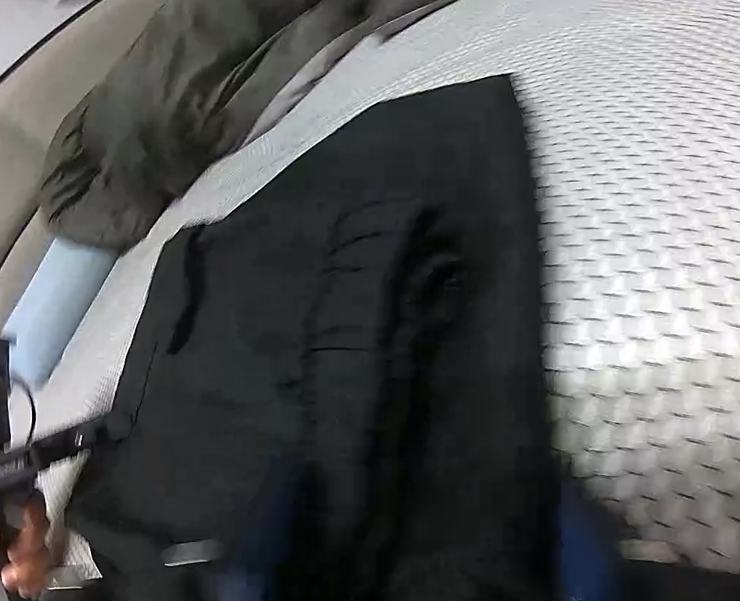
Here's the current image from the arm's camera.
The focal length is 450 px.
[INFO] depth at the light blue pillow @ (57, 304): 0.789 m
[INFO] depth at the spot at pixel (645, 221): 0.134 m
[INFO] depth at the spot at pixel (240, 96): 0.622 m
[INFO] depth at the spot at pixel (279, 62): 0.603 m
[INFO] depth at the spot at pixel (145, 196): 0.739 m
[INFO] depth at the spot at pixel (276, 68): 0.605 m
